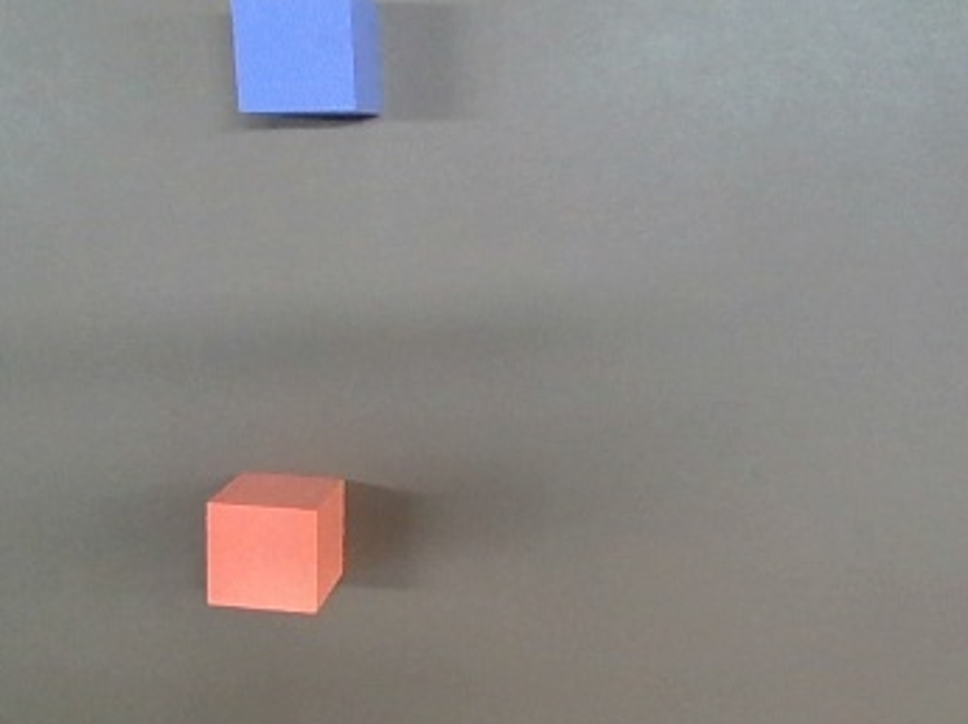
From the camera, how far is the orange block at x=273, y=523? 59.3 centimeters
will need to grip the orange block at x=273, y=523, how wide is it 7.1 centimeters
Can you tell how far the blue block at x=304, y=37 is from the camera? 52.8 centimeters
